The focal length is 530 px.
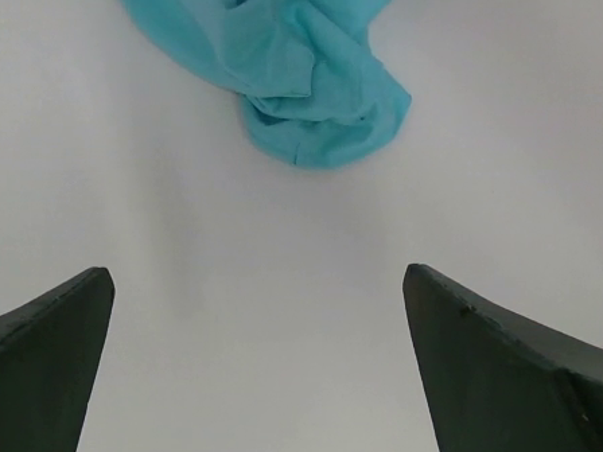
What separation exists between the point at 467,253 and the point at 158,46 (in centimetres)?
27.9

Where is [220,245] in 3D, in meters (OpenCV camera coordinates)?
(-0.060, 0.014, 0.386)

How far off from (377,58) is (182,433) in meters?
0.313

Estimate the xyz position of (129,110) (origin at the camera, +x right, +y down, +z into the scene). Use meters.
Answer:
(-0.131, -0.088, 0.390)

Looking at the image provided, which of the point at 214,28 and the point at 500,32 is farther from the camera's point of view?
the point at 500,32

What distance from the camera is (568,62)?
1.330 feet

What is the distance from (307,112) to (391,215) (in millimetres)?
97

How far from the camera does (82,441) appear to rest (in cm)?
37.3

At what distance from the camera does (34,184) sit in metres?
0.383

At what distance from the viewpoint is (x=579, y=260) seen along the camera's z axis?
0.396 metres

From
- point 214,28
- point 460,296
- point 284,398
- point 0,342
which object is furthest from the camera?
point 284,398

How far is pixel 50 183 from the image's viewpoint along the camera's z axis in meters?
0.384

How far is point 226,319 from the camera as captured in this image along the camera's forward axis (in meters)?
0.382

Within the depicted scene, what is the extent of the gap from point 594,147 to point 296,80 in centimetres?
22.7

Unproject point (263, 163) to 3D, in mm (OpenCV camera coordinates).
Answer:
(-29, -47, 391)

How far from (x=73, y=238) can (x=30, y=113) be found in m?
0.103

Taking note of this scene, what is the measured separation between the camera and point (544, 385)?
0.080 meters

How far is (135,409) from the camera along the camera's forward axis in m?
0.376

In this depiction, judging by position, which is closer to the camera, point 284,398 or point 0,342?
point 0,342

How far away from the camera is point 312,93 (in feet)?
1.220

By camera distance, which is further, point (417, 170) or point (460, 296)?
point (417, 170)

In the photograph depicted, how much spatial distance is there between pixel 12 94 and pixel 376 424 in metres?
0.368

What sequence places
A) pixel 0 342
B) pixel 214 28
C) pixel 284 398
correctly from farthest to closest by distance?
pixel 284 398
pixel 214 28
pixel 0 342
